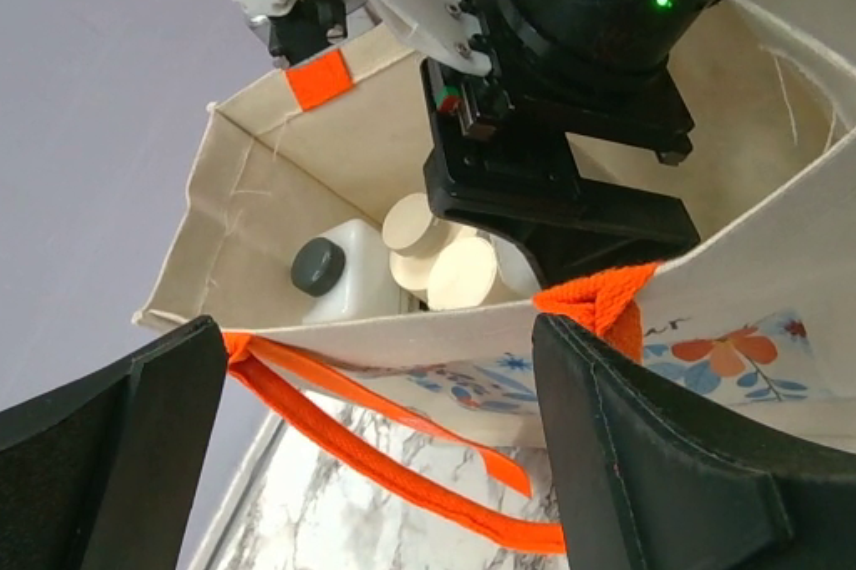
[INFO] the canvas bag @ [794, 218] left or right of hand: Right
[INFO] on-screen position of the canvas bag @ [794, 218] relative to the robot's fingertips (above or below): Above
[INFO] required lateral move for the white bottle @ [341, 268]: Left
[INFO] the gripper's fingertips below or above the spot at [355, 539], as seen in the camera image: Above
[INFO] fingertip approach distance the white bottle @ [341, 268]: 17 cm
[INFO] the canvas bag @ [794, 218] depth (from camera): 16 cm
